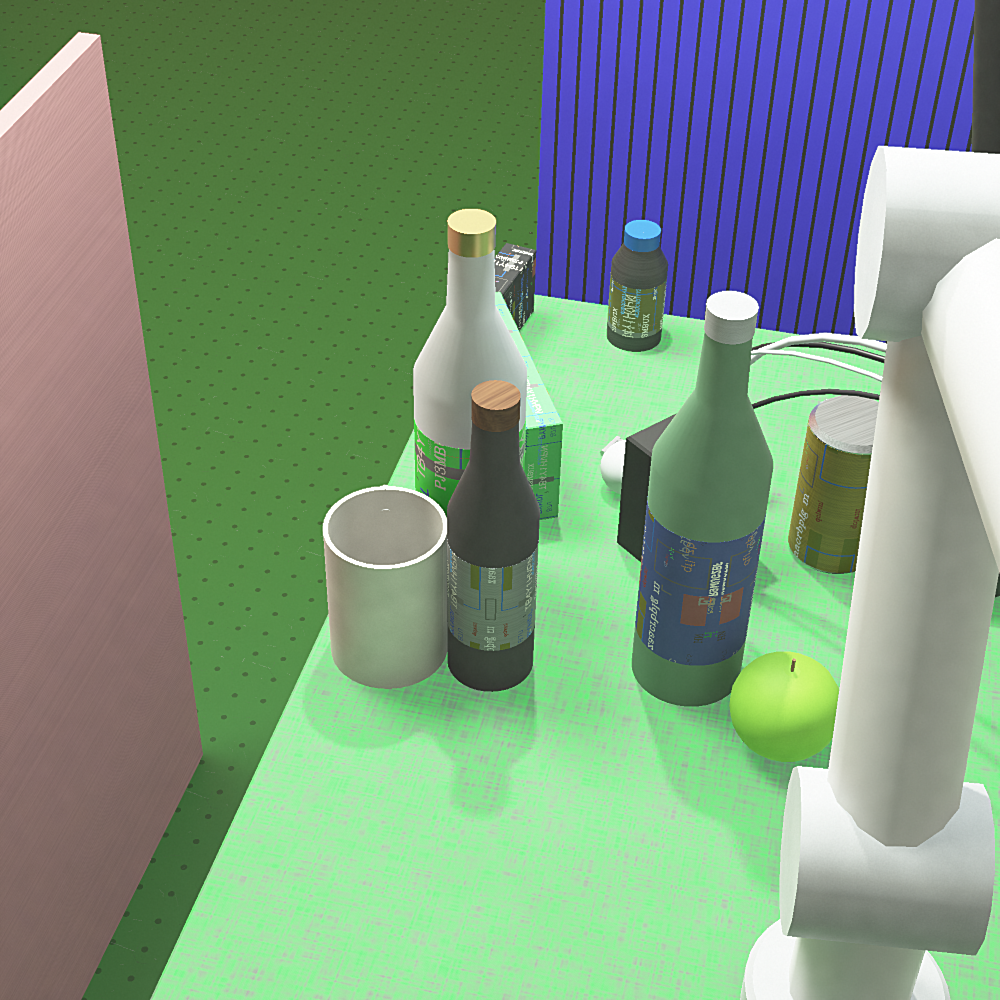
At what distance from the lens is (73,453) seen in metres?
1.57

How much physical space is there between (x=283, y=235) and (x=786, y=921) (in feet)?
7.63

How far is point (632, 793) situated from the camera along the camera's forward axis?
1092 mm

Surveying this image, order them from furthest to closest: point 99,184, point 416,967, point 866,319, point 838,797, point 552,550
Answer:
1. point 99,184
2. point 552,550
3. point 416,967
4. point 838,797
5. point 866,319

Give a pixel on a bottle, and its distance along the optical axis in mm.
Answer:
(637,289), 1423 mm

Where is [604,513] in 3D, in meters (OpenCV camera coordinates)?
(0.080, 0.010, 1.301)

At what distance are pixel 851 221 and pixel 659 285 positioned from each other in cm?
40.5

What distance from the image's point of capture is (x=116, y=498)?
5.550 ft

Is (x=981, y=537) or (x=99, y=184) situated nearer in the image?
(x=981, y=537)

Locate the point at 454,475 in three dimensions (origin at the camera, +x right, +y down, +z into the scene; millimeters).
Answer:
(-31, -16, 1134)

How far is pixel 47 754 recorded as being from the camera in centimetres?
163.2

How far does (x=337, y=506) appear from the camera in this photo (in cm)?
113.0

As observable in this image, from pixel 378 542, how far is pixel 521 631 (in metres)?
0.12

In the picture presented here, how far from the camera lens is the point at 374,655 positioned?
1137mm

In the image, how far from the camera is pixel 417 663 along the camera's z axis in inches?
45.27

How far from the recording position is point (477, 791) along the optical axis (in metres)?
1.09

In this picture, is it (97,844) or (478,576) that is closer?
(478,576)

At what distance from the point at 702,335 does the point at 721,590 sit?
0.45 metres
